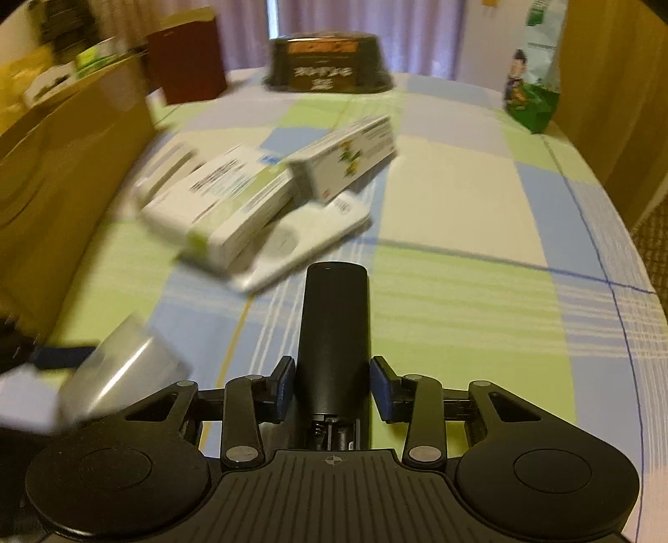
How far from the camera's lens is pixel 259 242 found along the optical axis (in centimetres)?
20.8

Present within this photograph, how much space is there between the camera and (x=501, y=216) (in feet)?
0.807

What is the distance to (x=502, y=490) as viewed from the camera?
0.042m

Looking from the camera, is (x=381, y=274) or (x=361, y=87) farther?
(x=361, y=87)

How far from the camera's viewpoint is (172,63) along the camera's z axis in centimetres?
35.2

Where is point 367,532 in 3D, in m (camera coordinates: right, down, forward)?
(0.005, 0.038, 0.038)

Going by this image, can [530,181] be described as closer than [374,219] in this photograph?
No

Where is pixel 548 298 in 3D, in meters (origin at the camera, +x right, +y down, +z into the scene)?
(0.163, 0.007, 0.195)

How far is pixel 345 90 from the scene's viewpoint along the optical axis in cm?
39.8

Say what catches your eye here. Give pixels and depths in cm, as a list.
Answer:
- checked tablecloth (459, 292): 20.0 cm
- black remote (334, 326): 14.6 cm

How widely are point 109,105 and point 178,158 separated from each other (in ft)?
0.562

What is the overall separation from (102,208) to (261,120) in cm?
22.2

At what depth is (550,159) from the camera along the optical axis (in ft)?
1.035

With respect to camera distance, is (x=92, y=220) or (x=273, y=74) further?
(x=273, y=74)

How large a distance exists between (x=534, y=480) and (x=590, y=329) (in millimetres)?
208

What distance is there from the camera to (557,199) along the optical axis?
0.266m

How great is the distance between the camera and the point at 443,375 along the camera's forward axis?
167mm

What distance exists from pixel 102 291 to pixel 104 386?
11.3cm
